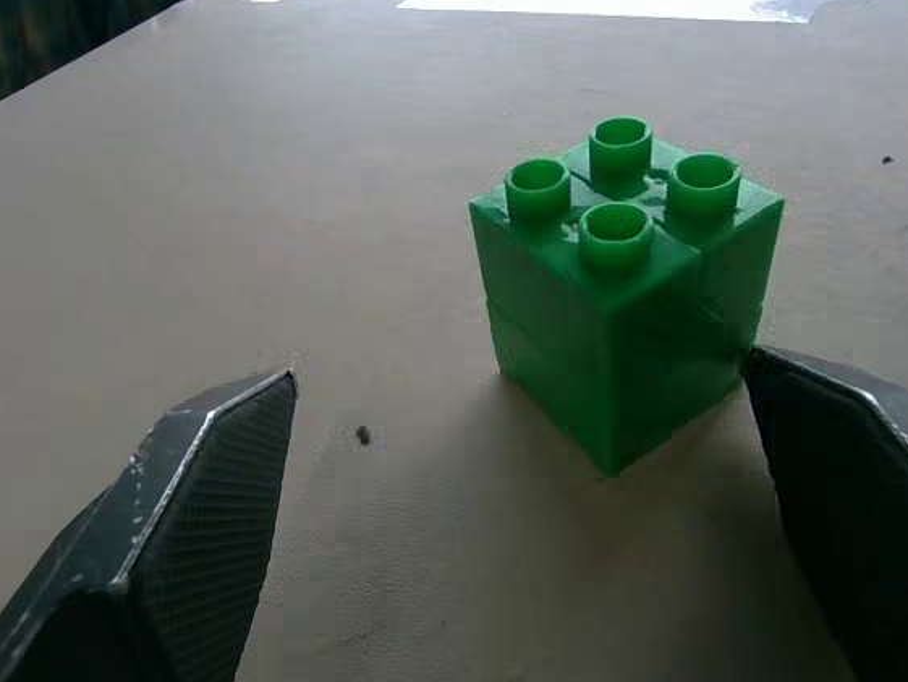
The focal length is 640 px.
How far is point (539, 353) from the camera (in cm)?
10.7
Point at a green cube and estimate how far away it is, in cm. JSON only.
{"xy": [628, 247], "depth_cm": 8.4}
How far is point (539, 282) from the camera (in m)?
0.095
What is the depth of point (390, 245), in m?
0.167
